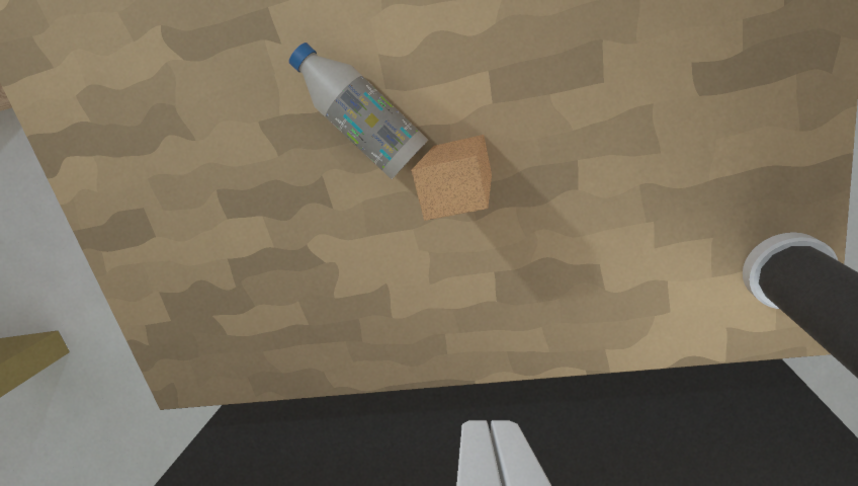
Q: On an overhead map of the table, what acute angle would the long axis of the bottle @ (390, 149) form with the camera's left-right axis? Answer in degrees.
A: 43 degrees
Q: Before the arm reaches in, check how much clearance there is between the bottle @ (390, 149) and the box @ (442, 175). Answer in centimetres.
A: 0.9 centimeters
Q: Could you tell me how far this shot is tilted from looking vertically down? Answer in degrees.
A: 22 degrees
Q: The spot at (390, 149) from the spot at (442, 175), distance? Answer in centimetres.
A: 10.7 centimeters
